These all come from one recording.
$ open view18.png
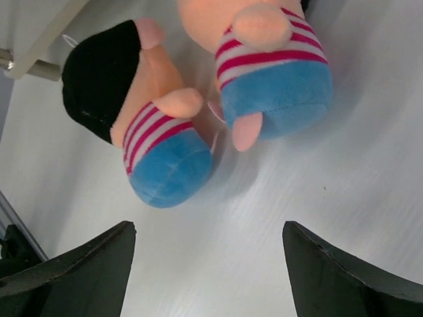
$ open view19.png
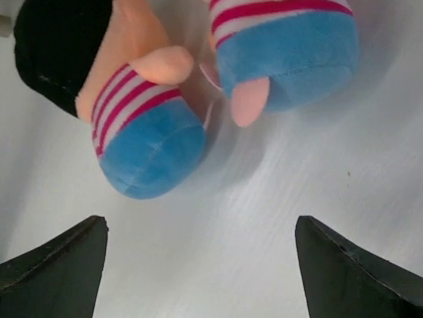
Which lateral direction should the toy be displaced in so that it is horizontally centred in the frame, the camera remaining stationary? Right.
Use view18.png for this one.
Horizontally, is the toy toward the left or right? Left.
